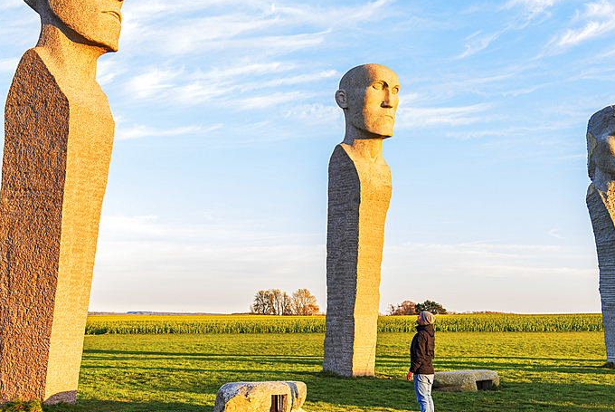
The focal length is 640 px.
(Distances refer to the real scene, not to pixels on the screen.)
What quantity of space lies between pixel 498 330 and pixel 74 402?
36.0 m

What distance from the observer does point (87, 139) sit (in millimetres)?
9782

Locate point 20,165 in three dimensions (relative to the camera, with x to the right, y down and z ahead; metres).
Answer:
(-4.37, -0.62, 9.73)

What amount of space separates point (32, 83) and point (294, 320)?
35.9 meters

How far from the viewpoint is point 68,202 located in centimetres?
956

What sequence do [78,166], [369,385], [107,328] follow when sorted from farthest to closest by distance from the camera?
[107,328]
[369,385]
[78,166]

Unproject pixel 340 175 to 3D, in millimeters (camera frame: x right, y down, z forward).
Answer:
(766, -713, 14729)

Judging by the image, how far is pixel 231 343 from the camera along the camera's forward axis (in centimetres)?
2806

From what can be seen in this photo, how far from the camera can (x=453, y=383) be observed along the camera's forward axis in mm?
12309

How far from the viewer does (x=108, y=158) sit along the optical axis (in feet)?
33.4

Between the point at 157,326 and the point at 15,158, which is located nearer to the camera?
the point at 15,158

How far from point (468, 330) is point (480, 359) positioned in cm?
2208

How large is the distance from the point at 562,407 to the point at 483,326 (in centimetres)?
3254

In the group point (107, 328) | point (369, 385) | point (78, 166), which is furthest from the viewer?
point (107, 328)

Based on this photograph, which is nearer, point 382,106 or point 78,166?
point 78,166

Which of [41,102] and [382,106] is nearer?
[41,102]

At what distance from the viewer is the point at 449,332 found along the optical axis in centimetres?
3891

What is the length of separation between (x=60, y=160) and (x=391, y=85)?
26.5 ft

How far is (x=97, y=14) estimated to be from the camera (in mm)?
10096

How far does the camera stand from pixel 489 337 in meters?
32.9

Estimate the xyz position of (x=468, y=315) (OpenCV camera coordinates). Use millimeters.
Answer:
(11786, 8026, 46759)

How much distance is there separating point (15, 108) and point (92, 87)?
1.19 meters

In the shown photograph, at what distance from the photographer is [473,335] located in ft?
114
